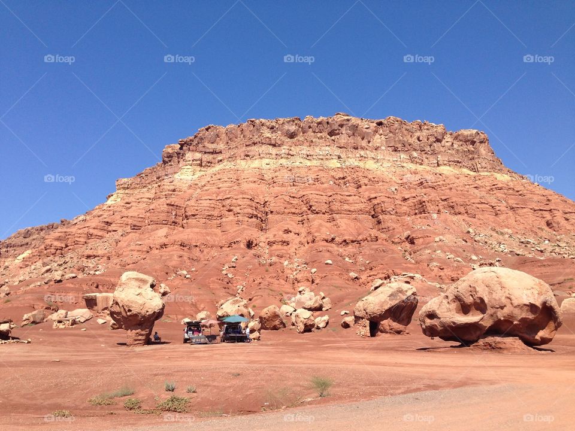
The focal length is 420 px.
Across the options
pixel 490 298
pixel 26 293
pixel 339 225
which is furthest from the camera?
pixel 339 225

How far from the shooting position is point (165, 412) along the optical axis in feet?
35.5

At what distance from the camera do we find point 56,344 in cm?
2708

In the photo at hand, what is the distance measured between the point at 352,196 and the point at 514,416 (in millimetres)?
71712

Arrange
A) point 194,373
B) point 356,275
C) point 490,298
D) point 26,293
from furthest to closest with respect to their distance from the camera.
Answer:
point 356,275, point 26,293, point 490,298, point 194,373

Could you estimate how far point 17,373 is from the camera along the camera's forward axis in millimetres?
15289

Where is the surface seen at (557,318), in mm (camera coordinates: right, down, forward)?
(11360, 4315, 17766)

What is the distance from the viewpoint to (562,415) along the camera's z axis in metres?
7.29

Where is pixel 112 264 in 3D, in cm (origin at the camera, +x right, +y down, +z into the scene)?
(-2738, 765, 6631)

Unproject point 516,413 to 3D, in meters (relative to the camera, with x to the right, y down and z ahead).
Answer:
(4.14, 3.58, 7.64)

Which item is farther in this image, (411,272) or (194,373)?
(411,272)

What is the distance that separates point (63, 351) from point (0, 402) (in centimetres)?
1341

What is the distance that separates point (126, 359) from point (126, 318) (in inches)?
251

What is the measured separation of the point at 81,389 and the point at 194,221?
6170 centimetres

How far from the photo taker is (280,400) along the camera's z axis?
11.2m

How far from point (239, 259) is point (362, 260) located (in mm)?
18573

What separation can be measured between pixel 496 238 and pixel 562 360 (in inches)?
2268

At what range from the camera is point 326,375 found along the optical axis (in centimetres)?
1363

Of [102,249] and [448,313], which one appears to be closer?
[448,313]

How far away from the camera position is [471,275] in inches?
762

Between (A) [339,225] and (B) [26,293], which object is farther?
(A) [339,225]

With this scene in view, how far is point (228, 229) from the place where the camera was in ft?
238

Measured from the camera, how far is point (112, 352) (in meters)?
23.7
